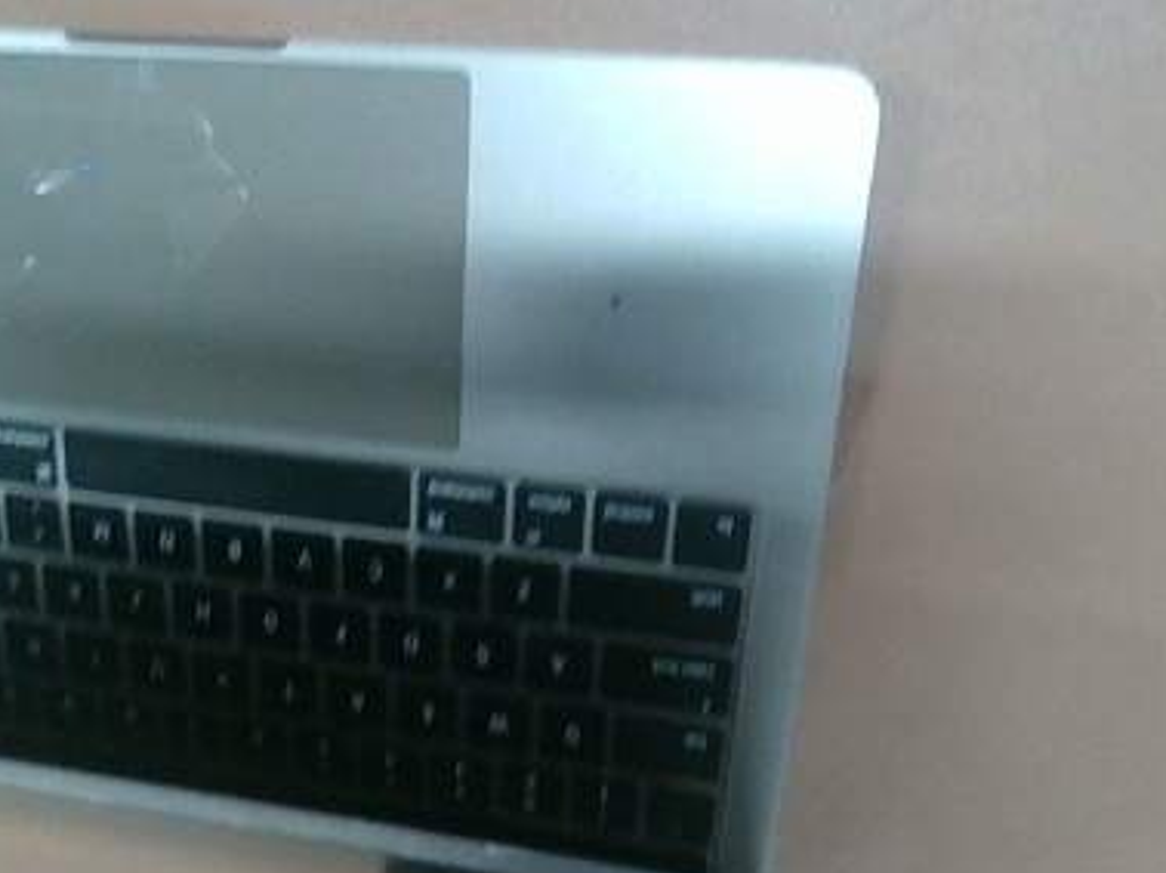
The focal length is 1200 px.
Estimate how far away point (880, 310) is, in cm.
25.5
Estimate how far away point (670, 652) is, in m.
0.282
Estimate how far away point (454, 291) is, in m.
0.264
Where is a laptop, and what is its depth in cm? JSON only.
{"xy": [300, 439], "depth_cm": 28.4}
